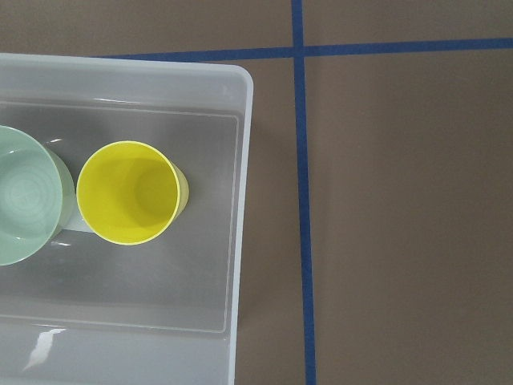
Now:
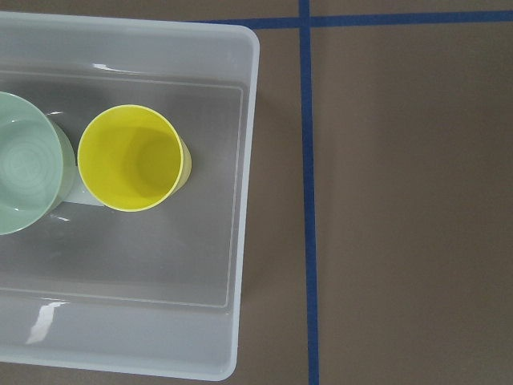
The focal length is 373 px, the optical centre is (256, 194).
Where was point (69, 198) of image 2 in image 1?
[69, 226]
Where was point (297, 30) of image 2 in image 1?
[291, 59]
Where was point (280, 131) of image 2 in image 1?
[275, 158]
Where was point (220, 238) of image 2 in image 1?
[218, 264]
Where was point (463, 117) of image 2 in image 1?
[455, 143]
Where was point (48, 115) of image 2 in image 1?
[47, 144]
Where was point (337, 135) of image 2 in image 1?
[331, 162]
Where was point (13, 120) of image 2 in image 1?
[12, 151]
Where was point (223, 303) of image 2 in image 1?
[221, 328]
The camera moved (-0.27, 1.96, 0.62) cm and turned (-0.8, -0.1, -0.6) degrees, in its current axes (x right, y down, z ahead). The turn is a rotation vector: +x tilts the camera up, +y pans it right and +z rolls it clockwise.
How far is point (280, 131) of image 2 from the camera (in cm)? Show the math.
Same point in image 1: (275, 158)
Lens distortion: small
With the camera's turn undone = (275, 158) rotated by (0.8, 0.1, 0.6) degrees = (276, 153)
Parallax in y = 153 - 131 = 22 px
Pixels from centre = 153 - 194 = -41 px
Depth = (focal length * move down - pixels from centre * move ahead) / parallax = (373 * 1.96 - (-41) * 0.62) / 22 = (731.08 - (-25.42)) / 22 = 756.5 / 22 = 34.4 cm
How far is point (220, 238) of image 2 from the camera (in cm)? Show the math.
Same point in image 1: (218, 264)
Lens distortion: small
With the camera's turn undone = (218, 264) rotated by (0.8, 0.1, 0.6) degrees = (218, 258)
Parallax in y = 258 - 238 = 20 px
Pixels from centre = 258 - 194 = 64 px
Depth = (focal length * move down - pixels from centre * move ahead) / parallax = (373 * 1.96 - 64 * 0.62) / 20 = (731.08 - 39.68) / 20 = 691.4 / 20 = 34.6 cm
